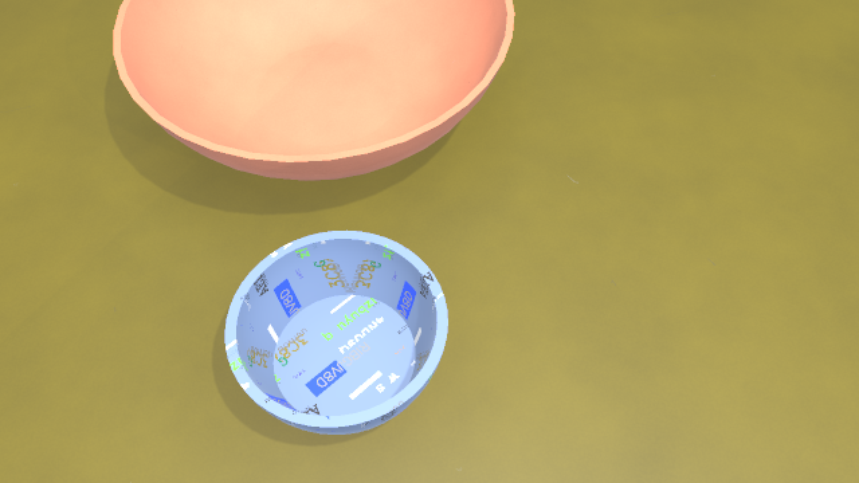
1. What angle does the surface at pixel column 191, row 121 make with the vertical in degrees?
approx. 41 deg
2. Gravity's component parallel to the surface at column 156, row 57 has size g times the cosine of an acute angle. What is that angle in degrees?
approx. 30 deg
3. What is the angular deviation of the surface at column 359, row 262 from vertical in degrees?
approx. 16 deg
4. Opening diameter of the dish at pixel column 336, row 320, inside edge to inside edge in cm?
approx. 6.8 cm
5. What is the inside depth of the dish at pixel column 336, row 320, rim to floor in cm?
approx. 2.7 cm
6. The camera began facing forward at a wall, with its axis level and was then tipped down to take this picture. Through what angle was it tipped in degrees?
approx. 55 deg
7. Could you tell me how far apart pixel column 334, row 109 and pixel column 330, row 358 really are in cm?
approx. 12.5 cm
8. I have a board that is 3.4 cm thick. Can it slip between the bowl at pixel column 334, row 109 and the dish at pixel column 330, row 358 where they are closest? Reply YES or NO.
NO
